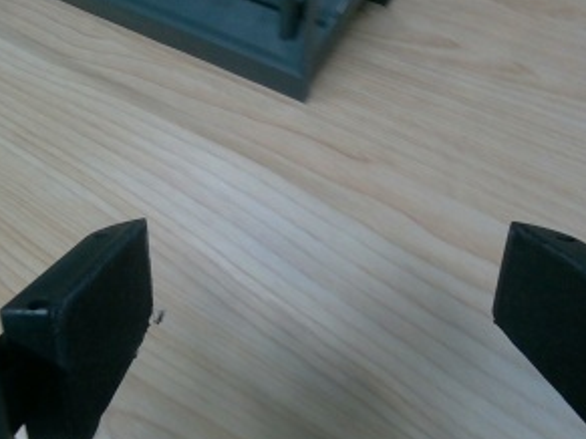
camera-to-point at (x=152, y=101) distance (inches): 8.0
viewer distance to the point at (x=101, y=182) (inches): 6.9
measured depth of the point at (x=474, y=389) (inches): 5.3
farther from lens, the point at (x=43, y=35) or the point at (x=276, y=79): point at (x=43, y=35)
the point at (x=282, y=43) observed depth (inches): 7.8
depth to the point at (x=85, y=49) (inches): 8.8
